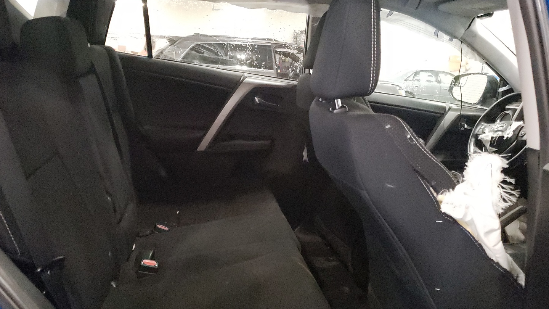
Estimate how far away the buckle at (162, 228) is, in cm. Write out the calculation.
Opposite edges: (154, 226), (170, 229)
Physical size ≈ 5.7 cm
Size in the image = √((170 − 154)² + (229 − 226)²) = 16 px
Focal length ≈ 460 px
Distance = focal length × physical size / size in the image = 460 × 5.7 / 16 = 163.9 cm
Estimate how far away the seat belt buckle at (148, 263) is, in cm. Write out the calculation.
Opposite edges: (146, 249), (146, 274)
Physical size ≈ 7.1 cm
Size in the image = 274 − 249 = 25 px
Distance = focal length × physical size / size in the image = 460 × 7.1 / 25 = 130.6 cm
